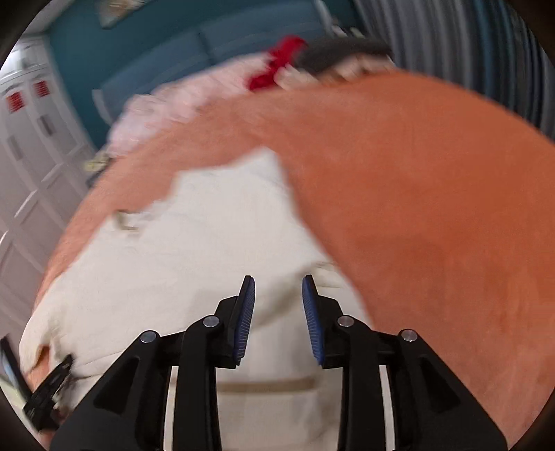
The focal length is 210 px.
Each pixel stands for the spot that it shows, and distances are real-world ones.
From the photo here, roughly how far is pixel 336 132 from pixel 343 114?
0.326 ft

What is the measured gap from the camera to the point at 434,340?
11.0 cm

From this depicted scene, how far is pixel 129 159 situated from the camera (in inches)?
33.74

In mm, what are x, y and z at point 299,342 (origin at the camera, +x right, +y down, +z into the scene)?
(16, 84, 135)

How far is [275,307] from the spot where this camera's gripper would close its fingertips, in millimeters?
38

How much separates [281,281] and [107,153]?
1.845 meters

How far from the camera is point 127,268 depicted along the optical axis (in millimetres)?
249

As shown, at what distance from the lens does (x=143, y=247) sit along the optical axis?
0.268 m

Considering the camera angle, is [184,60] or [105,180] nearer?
[105,180]

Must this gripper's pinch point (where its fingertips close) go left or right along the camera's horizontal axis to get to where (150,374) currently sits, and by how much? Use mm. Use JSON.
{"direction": "left", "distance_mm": 41}

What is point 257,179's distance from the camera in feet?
0.848

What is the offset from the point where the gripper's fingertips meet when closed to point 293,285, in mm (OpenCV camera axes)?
(11, 10, 32)

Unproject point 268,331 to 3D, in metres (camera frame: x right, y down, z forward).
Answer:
(-0.006, 0.080, 0.146)

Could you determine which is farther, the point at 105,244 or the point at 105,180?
the point at 105,180

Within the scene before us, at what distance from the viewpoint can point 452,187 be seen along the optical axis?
0.196 m

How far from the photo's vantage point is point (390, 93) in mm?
464

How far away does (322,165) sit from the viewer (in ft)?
0.984

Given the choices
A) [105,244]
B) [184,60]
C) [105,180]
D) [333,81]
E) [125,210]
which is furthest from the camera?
[184,60]

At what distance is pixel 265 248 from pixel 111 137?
5.003 ft

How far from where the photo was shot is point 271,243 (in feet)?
0.631

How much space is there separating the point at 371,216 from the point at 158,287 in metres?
0.247

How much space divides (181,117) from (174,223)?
940mm

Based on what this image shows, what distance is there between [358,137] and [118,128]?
146.5 cm

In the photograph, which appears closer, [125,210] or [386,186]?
[386,186]

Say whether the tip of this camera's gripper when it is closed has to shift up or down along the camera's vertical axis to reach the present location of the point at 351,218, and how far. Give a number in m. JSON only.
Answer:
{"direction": "up", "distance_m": 0.044}

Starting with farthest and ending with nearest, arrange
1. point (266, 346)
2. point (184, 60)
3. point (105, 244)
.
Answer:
1. point (184, 60)
2. point (105, 244)
3. point (266, 346)

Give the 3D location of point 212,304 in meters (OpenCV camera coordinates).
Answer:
(-0.057, 0.069, 0.172)
